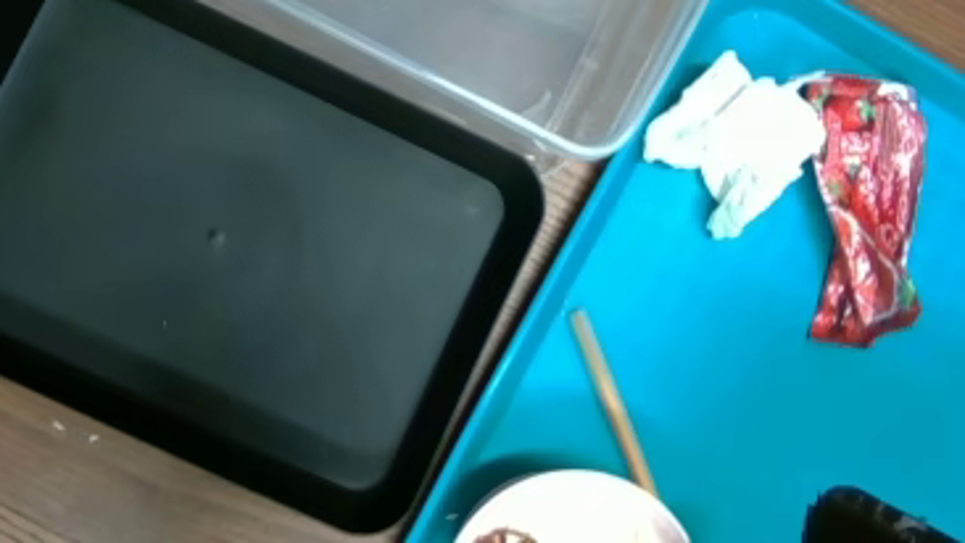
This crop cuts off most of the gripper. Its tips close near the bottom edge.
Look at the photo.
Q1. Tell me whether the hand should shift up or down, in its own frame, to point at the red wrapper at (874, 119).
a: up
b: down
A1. b

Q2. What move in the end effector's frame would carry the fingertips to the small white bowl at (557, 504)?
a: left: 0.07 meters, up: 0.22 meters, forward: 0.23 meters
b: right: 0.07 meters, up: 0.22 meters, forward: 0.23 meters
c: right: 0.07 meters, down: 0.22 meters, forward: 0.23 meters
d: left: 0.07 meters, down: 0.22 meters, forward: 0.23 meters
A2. c

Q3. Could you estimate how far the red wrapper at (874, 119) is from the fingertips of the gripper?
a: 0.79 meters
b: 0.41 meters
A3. b

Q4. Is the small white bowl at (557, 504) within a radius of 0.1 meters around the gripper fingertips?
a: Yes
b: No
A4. b

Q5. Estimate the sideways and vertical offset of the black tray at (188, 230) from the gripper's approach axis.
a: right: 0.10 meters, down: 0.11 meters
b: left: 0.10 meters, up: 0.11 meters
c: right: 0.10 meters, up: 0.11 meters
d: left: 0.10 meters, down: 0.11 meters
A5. d

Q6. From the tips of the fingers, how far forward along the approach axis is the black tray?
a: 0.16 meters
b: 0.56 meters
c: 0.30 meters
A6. c

